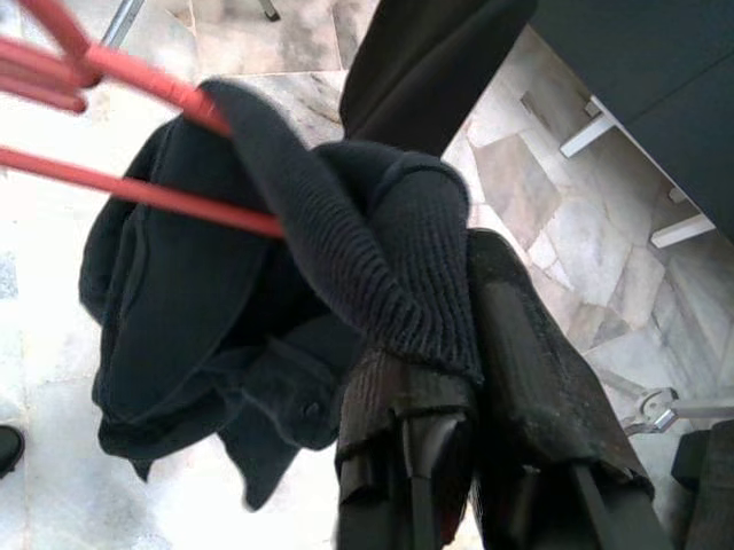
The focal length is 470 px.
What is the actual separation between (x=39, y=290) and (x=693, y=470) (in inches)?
52.70

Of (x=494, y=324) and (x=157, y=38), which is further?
(x=157, y=38)

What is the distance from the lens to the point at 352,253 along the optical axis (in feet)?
0.224

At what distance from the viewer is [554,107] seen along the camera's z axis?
135.6cm

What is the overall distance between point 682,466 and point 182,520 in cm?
107.1

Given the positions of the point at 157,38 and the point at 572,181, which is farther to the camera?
the point at 572,181

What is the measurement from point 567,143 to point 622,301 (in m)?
0.453

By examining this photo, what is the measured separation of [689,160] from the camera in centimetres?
104.6

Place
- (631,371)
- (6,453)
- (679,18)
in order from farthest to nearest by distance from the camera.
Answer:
(631,371) → (679,18) → (6,453)

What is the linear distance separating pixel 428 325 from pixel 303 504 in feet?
2.616

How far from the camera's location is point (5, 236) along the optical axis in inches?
28.19

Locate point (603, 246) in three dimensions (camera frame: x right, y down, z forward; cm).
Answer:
(63.3, -5.9, 124.3)

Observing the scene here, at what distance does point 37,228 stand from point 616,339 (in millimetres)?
1236

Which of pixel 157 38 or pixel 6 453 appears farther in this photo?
pixel 157 38

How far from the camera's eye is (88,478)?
66.0 cm

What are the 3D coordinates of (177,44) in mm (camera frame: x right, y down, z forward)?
(-383, -451, 928)

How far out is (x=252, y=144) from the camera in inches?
3.79

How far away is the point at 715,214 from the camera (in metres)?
1.090

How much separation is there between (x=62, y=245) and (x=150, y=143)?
2.326 feet

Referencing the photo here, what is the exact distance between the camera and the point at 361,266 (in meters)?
0.067

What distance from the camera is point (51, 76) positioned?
0.445ft

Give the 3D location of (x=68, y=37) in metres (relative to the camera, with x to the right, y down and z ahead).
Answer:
(-0.080, -0.062, 0.124)

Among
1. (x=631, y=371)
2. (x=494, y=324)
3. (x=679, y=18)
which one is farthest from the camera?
(x=631, y=371)
